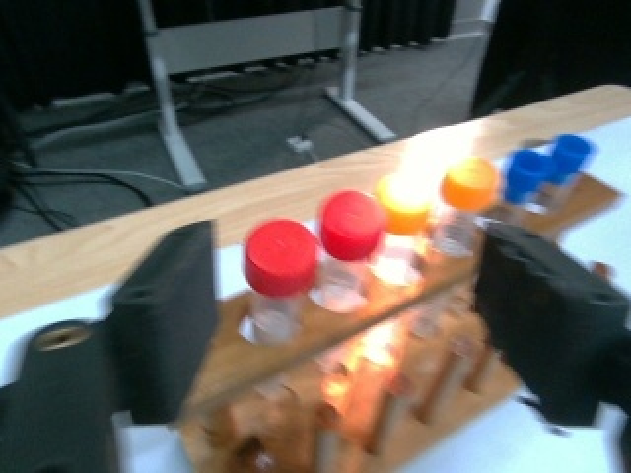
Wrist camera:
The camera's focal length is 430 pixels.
the end red-capped tube @ (x=280, y=259) width, estimated: 0.8 inches
